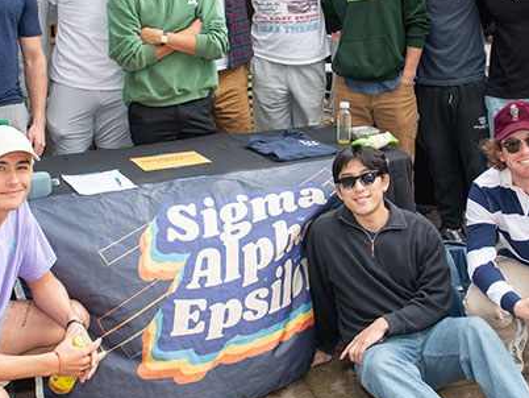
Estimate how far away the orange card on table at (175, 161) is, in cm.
389.1
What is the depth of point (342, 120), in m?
4.30
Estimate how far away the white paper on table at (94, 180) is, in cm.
352.3
